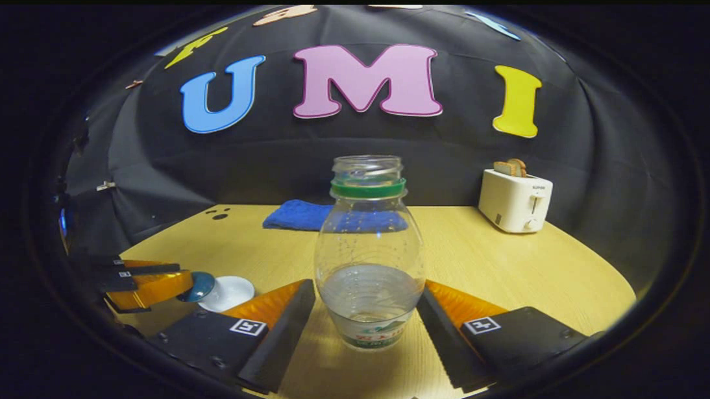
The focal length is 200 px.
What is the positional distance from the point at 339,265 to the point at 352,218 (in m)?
0.027

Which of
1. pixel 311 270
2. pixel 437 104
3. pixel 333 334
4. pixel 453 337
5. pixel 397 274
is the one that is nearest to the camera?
pixel 453 337

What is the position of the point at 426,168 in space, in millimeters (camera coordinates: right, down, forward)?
(195, -101, 511)

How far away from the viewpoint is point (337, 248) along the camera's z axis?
0.301 ft

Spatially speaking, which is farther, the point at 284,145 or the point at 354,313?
the point at 284,145

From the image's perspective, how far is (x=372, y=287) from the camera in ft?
0.291

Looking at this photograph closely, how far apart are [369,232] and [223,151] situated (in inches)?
26.02

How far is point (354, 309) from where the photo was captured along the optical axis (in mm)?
91

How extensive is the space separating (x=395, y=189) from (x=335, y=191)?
0.028 m

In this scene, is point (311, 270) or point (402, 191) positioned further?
point (311, 270)

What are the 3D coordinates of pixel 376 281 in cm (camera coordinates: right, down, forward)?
(1.0, 4.6, 8.8)

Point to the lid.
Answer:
(196, 286)

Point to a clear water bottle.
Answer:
(368, 243)

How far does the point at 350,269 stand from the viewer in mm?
89

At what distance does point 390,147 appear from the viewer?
484mm

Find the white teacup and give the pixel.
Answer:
[228, 292]

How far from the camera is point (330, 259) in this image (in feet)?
0.306

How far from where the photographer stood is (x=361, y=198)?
0.087m

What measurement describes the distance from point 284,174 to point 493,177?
0.590m

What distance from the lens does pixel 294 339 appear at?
0.245ft
